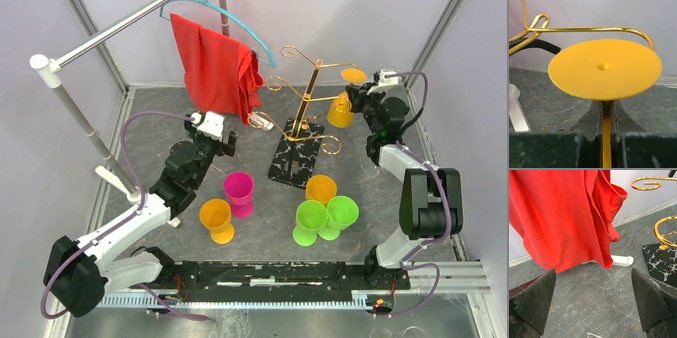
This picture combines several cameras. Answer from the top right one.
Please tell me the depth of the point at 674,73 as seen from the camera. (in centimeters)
42.1 cm

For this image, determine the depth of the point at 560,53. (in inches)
4.9 in

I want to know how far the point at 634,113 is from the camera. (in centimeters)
40.1 cm

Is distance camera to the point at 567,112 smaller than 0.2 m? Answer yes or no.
No

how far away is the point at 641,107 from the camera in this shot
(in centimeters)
40.8 cm

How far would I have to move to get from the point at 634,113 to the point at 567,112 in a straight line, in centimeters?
16.8 cm

